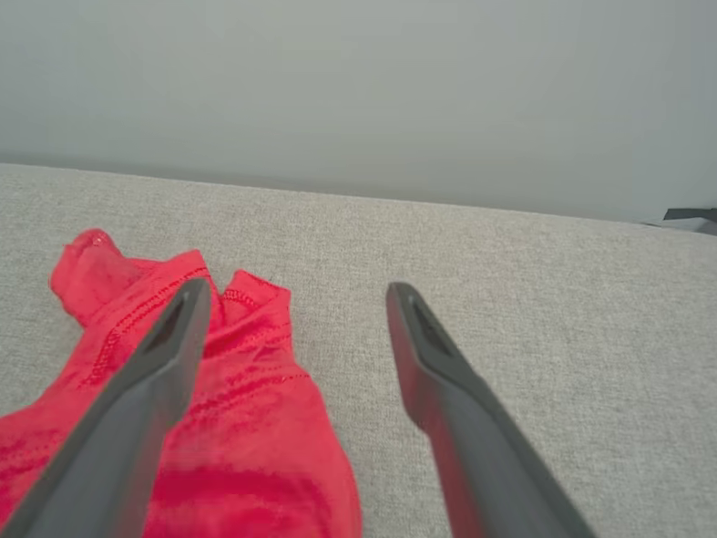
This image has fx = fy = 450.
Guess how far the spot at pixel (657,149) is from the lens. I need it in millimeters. Roughly 479 mm.
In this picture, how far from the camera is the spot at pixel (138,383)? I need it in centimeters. Roughly 7.2 cm.
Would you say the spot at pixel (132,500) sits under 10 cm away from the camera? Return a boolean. True
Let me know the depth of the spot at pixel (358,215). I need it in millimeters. Roughly 286 mm.
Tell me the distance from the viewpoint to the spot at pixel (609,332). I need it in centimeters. Roughly 25.2 cm.
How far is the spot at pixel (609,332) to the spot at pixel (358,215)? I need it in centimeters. Roughly 14.7 cm.
